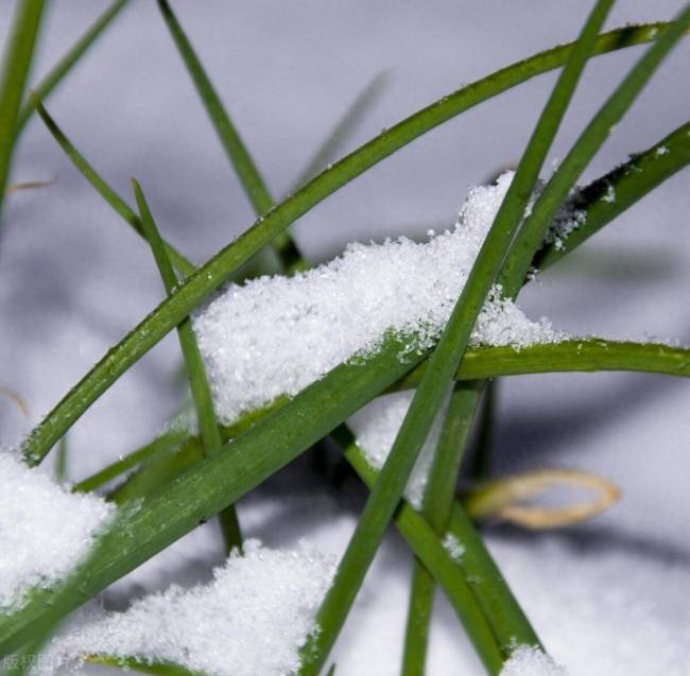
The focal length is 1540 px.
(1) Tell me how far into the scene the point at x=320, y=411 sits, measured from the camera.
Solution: 216 millimetres
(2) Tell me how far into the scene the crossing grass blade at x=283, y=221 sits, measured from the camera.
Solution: 222 millimetres
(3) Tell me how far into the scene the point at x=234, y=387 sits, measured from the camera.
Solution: 242 millimetres
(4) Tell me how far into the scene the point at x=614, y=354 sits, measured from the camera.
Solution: 209 millimetres
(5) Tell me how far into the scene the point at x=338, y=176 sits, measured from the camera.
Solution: 222 millimetres
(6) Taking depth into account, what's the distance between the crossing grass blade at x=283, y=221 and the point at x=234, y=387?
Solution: 33 millimetres
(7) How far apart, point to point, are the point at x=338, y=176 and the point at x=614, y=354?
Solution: 47 millimetres
